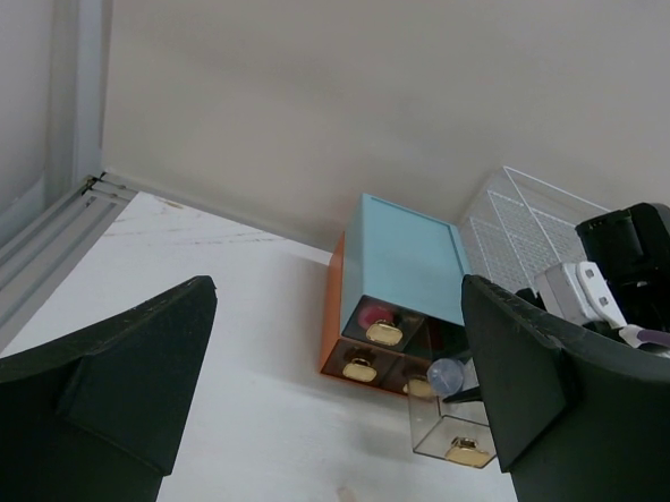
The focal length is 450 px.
What is the distance that the fingertips are from the open drawer at column 450, row 435?
Answer: approx. 32.4 cm
